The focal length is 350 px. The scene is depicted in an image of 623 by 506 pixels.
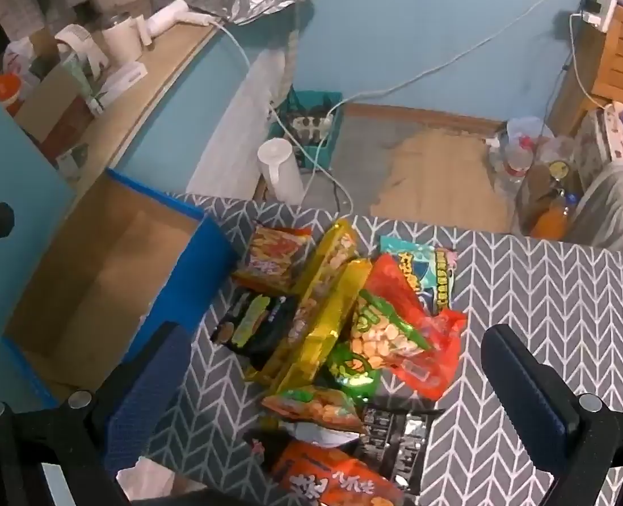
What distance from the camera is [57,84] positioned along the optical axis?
493 millimetres

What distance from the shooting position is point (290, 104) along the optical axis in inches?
54.90

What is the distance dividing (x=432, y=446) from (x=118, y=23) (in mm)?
1017

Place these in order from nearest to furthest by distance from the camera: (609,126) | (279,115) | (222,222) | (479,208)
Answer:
(222,222), (609,126), (479,208), (279,115)

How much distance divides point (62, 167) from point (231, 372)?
0.49m

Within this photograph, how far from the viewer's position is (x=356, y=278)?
15.05 inches

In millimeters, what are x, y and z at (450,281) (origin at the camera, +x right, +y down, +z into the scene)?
(155, 33, 371)

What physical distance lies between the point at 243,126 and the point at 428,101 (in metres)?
0.78

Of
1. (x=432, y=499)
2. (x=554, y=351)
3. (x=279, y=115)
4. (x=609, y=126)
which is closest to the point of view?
(x=432, y=499)

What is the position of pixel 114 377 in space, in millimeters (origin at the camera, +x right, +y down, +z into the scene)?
(-51, 33, 76)

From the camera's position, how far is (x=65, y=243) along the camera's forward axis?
1.344 feet

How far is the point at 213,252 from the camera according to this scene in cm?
39.8

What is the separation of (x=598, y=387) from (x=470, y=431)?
7.18 inches

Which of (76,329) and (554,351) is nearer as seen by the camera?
(554,351)

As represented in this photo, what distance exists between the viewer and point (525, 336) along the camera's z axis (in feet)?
1.16

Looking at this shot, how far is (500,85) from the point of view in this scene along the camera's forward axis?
3.684 ft

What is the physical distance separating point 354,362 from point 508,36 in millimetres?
1247

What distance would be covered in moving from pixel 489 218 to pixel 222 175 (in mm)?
954

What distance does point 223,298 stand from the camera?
17.19 inches

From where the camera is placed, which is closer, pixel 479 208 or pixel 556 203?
pixel 556 203

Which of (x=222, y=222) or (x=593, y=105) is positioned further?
(x=593, y=105)

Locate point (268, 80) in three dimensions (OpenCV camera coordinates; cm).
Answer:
(-17.9, -67.0, 124.2)

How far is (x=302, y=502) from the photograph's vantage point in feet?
1.02
